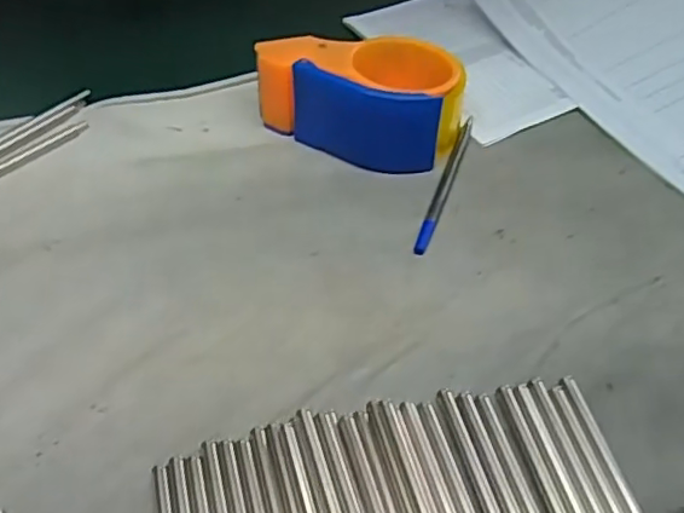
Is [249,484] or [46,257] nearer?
[249,484]

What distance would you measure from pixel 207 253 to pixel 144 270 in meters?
0.038

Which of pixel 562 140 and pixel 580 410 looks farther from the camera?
pixel 562 140

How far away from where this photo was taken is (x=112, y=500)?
1.042 feet

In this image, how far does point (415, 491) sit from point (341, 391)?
64 millimetres

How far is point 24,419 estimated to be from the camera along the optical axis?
34.5 centimetres

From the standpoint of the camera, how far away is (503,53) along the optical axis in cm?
56.1

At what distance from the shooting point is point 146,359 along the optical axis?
0.371 m

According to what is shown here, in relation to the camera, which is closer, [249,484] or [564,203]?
[249,484]

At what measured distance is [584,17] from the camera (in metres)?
0.563

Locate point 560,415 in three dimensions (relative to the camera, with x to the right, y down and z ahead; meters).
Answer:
(0.106, 0.077, 0.337)

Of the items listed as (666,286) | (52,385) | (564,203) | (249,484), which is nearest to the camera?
(249,484)

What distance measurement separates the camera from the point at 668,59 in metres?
0.534

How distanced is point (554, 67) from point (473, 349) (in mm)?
285

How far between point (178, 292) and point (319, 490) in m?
0.152

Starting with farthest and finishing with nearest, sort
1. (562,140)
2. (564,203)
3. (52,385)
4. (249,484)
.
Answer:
(562,140) → (564,203) → (52,385) → (249,484)

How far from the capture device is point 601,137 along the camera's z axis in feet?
1.637

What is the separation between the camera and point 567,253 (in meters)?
0.415

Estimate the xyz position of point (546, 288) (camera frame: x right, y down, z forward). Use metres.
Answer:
(0.117, 0.018, 0.394)

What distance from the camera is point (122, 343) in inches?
14.83

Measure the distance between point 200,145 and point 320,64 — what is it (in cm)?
10.7

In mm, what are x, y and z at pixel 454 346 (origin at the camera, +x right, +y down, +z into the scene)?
(60, 48, 367)
